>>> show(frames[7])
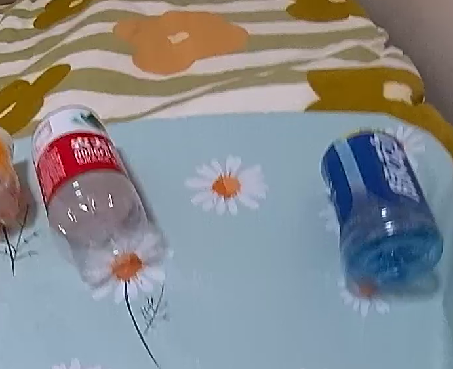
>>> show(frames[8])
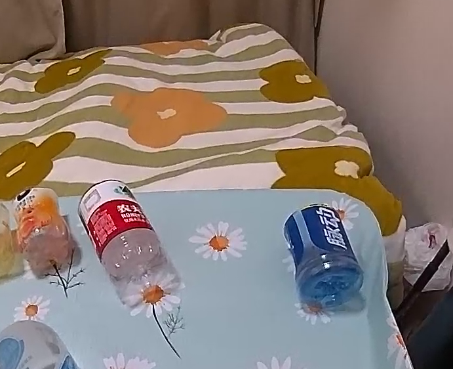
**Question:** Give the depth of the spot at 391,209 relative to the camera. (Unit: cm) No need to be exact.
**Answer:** 63

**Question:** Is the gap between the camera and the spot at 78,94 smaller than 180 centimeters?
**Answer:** Yep.

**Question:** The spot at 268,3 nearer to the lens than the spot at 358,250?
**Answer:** Nope.

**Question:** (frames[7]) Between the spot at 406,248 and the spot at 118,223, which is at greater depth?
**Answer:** spot at 118,223

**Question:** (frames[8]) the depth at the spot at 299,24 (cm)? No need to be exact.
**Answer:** 152

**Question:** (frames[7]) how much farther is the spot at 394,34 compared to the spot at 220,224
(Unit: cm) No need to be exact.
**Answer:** 77

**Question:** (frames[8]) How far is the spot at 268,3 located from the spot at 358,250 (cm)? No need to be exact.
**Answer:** 140

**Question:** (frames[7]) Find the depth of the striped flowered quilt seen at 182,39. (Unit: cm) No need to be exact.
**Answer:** 85

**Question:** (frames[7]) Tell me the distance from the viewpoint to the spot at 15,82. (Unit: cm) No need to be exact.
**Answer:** 82

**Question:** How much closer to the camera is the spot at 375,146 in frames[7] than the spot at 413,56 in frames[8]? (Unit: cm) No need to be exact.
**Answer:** 66

